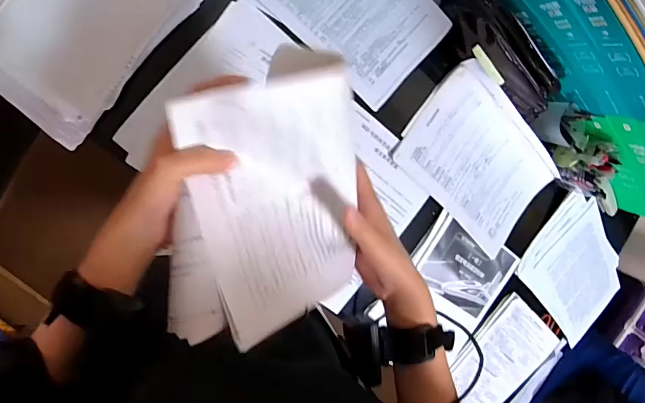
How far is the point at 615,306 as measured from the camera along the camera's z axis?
4.492 feet

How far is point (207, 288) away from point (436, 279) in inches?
21.58

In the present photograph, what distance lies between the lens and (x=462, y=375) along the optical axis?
0.867 metres

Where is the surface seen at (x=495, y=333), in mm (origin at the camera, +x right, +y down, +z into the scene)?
(372, 262, 857)

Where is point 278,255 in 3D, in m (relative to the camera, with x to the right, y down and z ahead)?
(-0.036, 0.045, 0.372)

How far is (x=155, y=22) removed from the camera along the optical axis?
570 mm

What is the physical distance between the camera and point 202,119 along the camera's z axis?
307 mm

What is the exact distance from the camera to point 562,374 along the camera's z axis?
126.0cm

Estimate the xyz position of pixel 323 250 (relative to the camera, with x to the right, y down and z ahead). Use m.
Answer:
(0.001, 0.044, 0.408)

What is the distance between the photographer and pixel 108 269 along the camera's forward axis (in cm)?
32.2

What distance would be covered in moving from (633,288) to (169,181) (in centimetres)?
177.1

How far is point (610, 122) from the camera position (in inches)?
25.85

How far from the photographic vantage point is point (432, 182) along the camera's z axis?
2.476 ft

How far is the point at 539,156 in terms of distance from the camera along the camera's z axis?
2.549 ft
